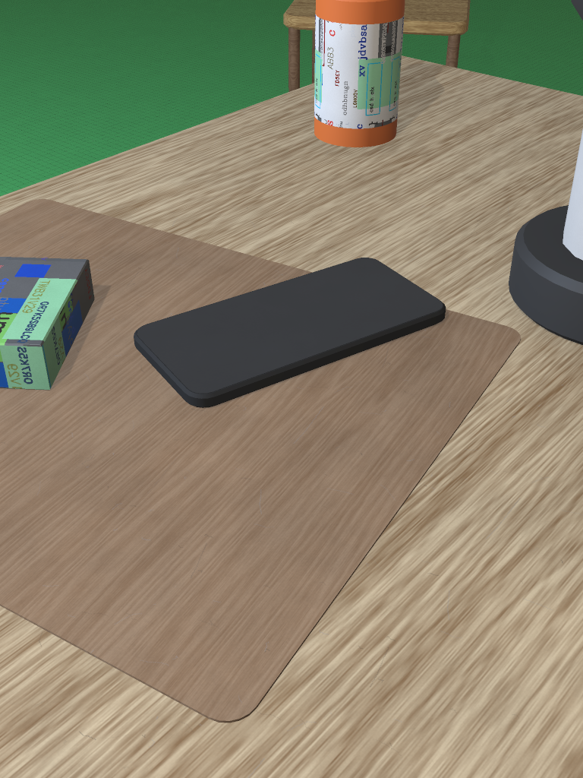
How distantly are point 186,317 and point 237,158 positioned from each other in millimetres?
253

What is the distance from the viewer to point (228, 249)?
0.570 m

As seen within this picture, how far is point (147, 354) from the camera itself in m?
0.462

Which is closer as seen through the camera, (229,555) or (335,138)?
(229,555)

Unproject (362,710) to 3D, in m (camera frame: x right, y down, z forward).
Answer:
(0.023, 0.106, 0.300)

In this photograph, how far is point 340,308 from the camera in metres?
0.494

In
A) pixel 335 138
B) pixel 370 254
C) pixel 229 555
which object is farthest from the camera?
pixel 335 138

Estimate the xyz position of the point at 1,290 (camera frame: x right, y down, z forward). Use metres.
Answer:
(-0.151, -0.051, 0.473)

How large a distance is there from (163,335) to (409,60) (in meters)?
0.564

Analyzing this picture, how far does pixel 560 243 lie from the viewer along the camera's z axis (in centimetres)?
50.0

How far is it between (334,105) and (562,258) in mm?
286

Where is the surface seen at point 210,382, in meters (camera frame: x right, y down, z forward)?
(-0.039, -0.003, 0.437)

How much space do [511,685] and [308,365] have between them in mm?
197

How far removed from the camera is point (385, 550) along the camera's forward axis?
35.9cm

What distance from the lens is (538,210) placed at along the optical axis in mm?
618

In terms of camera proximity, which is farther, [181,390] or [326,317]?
[326,317]

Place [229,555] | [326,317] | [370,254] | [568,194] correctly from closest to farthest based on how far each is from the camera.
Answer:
[229,555] → [326,317] → [370,254] → [568,194]

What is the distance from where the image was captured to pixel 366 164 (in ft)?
2.254

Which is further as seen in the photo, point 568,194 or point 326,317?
point 568,194

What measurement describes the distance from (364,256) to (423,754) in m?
0.341

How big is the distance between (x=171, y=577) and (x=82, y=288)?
20.5cm

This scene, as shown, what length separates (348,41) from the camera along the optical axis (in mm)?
670

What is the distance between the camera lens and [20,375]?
0.441 m
